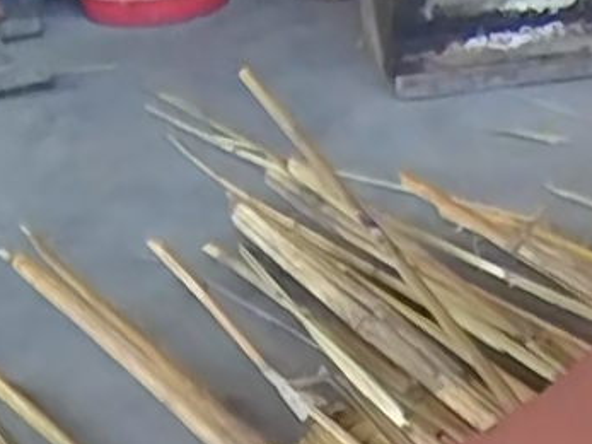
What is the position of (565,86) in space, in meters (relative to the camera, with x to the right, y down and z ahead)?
(0.314, -0.158, 1.200)

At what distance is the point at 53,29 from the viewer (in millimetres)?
1672

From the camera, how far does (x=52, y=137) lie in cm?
121.6

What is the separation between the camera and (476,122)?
3.716 feet

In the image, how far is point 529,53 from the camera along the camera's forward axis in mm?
1202

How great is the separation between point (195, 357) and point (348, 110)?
1.681ft

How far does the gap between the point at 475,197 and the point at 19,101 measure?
2.154 feet

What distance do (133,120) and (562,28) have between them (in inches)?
20.01

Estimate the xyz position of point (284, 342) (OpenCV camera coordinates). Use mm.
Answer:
(-8, 86, 741)

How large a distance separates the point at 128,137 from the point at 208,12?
0.492 metres

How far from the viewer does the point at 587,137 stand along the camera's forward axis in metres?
1.055

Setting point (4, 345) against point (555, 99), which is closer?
point (4, 345)

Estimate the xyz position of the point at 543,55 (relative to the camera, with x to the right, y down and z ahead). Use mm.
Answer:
(289, -194, 1204)

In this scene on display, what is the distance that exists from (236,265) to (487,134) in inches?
15.15

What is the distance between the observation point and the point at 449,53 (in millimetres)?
1190

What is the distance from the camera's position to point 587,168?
3.235 feet

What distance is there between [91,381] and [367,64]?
70.6 cm

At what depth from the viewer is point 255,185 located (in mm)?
1061

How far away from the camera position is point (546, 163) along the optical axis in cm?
100.3

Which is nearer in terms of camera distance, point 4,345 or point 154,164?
point 4,345

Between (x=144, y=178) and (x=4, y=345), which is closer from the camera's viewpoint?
(x=4, y=345)
